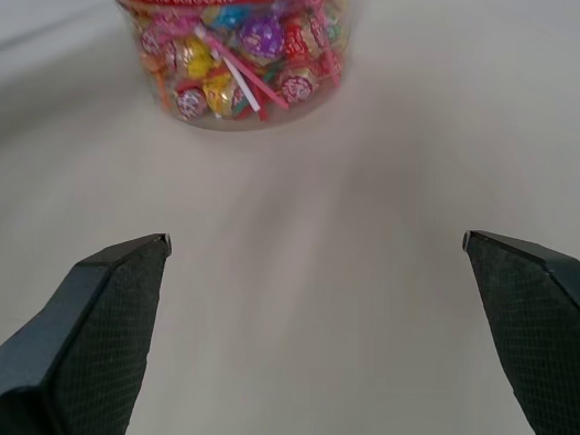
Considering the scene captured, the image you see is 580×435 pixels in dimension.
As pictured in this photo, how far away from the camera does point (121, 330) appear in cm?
7.4

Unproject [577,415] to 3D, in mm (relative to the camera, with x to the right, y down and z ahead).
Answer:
(43, 30, 63)

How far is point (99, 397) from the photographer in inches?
2.59

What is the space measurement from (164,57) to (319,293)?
0.143 m

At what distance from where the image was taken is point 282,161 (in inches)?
9.29

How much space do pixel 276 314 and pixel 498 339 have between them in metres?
0.105

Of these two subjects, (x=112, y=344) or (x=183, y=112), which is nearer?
(x=112, y=344)

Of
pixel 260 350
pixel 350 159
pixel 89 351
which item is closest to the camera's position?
pixel 89 351

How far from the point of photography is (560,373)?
6.7cm

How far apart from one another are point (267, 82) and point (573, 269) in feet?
0.622

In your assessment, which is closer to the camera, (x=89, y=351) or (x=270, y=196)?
(x=89, y=351)

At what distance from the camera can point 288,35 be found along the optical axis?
0.706ft

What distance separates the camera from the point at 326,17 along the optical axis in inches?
8.70

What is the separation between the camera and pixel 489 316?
9.2 cm

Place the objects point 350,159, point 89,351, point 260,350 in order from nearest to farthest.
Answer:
point 89,351 < point 260,350 < point 350,159

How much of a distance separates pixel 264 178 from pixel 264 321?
8.1cm

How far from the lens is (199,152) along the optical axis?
0.242 metres

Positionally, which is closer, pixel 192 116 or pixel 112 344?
pixel 112 344

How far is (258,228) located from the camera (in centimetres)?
20.9

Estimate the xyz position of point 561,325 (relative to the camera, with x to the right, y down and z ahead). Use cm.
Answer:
(4.3, 1.7, 6.7)

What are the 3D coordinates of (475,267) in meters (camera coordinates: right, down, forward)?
(0.043, 0.011, 0.099)

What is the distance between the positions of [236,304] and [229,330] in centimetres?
1.3
